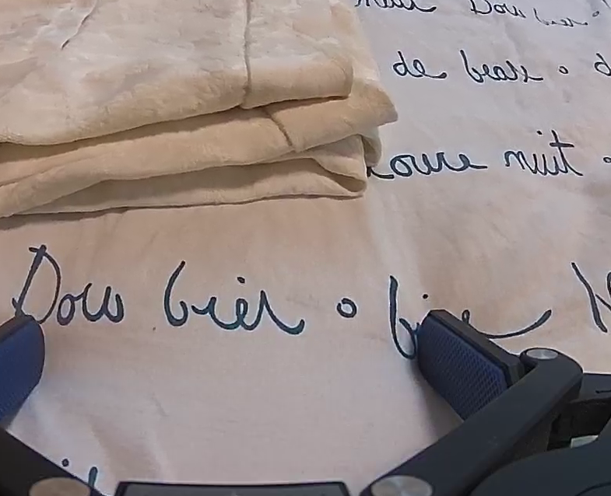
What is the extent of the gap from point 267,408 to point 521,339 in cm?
6.6

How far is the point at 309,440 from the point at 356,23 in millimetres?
149

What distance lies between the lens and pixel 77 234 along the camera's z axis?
157mm

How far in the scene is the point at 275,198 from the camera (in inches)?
6.81

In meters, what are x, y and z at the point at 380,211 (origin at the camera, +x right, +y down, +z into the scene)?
(0.023, -0.011, 0.173)

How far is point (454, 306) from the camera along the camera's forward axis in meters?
0.15

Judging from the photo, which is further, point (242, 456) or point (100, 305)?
point (100, 305)

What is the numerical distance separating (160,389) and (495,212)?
0.11 metres

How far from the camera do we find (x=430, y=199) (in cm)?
17.8

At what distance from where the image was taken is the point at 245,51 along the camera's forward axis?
173 millimetres

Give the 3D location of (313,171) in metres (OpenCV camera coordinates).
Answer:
(0.002, -0.023, 0.176)

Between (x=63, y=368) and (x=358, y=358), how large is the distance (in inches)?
2.75

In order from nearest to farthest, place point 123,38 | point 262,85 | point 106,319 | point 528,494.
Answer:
point 528,494 < point 106,319 < point 262,85 < point 123,38

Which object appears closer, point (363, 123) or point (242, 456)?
point (242, 456)

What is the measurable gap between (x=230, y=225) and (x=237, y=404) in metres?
0.06

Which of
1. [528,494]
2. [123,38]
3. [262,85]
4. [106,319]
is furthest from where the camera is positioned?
[123,38]

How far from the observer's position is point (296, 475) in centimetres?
11.5

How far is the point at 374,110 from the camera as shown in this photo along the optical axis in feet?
0.55

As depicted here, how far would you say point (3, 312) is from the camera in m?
0.14

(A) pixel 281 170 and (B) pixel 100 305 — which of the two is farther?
(A) pixel 281 170

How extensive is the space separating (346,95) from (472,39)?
0.415 ft

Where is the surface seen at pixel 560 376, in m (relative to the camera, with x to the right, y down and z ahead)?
(0.040, 0.020, 0.083)

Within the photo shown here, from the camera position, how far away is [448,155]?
0.19m
